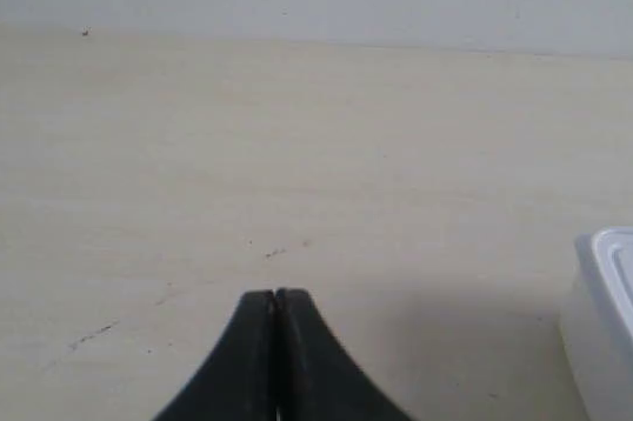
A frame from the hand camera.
Query: How far apart sideways are the gripper tips and the container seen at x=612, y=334, and in what direction (cm)?
Result: Right by 15.2 cm
Query: How far past the fingertips, in the pointing direction, is the container (cm)?
Result: Approx. 12.0 cm
